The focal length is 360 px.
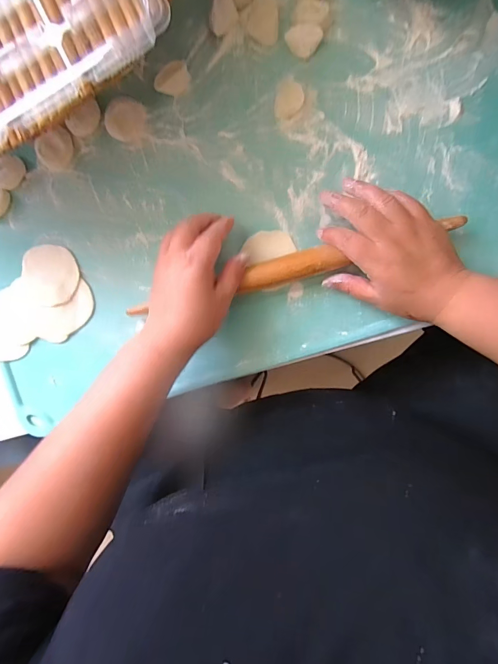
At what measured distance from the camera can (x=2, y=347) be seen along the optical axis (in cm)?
40.0

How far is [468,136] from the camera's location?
0.335 m

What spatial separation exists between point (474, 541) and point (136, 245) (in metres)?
0.359

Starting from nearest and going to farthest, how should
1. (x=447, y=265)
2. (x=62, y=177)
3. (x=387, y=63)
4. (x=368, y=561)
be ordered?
(x=368, y=561), (x=447, y=265), (x=387, y=63), (x=62, y=177)

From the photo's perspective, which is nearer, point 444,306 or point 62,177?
point 444,306

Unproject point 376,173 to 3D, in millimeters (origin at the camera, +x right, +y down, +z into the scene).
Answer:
(123, -153, 345)

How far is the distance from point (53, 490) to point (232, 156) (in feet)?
1.085

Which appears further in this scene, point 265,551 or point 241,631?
point 265,551

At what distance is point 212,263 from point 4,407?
11.92 inches

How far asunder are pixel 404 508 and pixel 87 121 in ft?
1.421

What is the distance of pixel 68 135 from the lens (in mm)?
371

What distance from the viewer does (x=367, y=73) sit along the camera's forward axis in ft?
1.119

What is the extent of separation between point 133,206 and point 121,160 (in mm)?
48

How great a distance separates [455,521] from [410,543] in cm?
2.7

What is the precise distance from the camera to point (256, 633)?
156mm

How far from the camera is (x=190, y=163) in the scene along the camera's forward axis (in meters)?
0.364

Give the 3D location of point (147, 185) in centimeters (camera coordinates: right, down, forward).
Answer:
(-10.6, -15.2, 37.2)

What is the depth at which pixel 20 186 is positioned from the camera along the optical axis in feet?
1.273

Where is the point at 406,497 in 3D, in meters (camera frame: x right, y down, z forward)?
(0.083, 0.087, 0.189)

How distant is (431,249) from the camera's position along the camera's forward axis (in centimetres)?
29.7

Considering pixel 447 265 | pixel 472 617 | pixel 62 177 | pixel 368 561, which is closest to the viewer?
pixel 472 617

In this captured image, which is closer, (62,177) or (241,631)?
(241,631)

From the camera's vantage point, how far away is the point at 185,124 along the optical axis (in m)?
0.361
